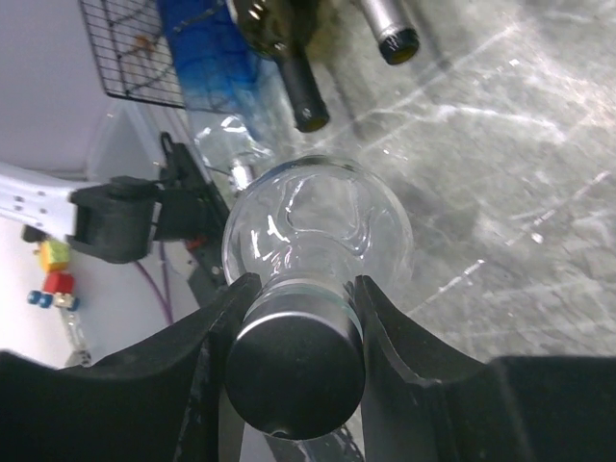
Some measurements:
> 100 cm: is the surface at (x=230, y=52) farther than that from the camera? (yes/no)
no
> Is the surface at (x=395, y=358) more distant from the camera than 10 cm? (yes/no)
no
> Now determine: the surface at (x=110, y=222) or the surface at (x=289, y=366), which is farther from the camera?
The surface at (x=110, y=222) is deeper.
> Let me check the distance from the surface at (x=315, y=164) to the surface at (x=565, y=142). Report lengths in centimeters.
It's about 20 cm.
